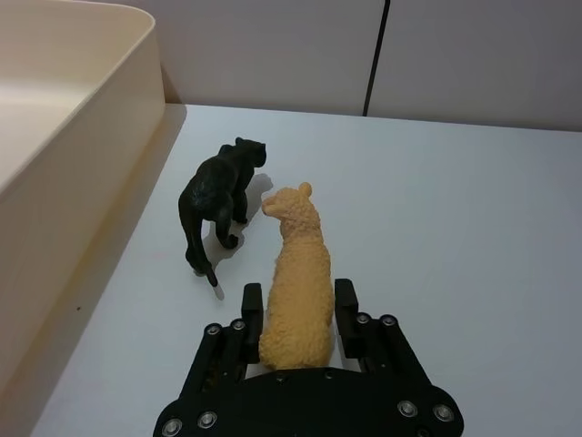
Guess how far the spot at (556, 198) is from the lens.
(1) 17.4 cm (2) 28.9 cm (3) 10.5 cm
2
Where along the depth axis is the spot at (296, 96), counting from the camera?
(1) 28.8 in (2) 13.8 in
2
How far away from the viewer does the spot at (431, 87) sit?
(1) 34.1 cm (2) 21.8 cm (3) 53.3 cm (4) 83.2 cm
1
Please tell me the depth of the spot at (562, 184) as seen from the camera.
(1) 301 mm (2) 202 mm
1
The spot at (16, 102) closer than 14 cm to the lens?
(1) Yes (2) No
2
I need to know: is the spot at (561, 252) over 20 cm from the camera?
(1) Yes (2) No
1
